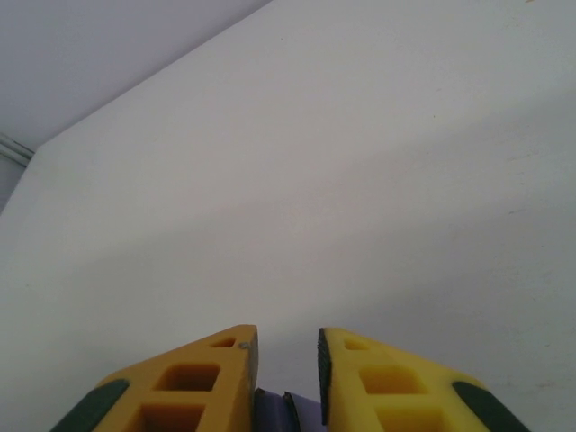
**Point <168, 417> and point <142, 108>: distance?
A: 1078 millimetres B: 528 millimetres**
B

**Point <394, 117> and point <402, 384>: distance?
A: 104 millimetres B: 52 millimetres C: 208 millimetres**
C

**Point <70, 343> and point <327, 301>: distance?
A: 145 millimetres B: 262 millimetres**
B

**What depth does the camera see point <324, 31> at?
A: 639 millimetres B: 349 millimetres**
B

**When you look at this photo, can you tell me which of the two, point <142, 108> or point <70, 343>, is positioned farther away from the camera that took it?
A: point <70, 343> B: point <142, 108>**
B

